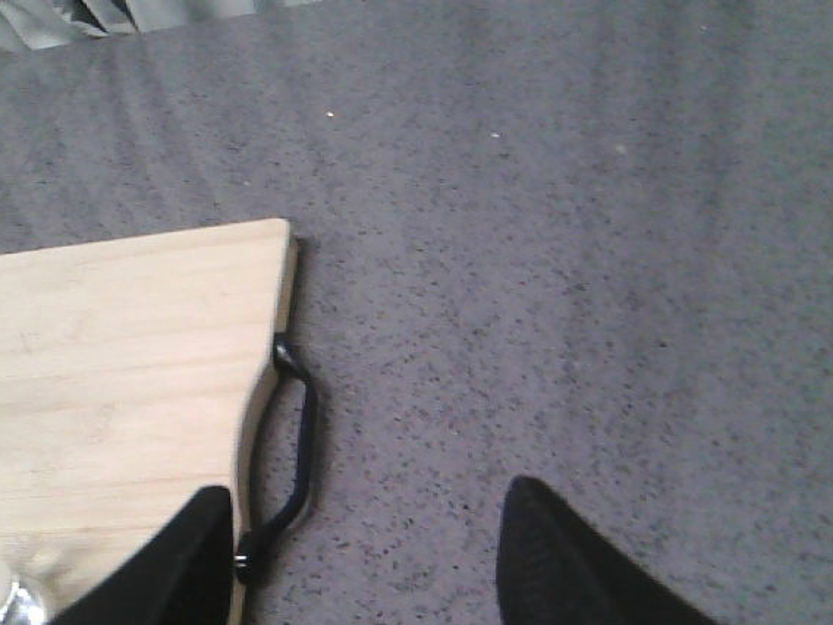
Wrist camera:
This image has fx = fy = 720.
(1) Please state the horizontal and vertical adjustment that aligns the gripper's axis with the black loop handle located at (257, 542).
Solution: left: 4.1 cm, down: 8.7 cm
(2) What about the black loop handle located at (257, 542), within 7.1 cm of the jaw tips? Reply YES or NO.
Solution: NO
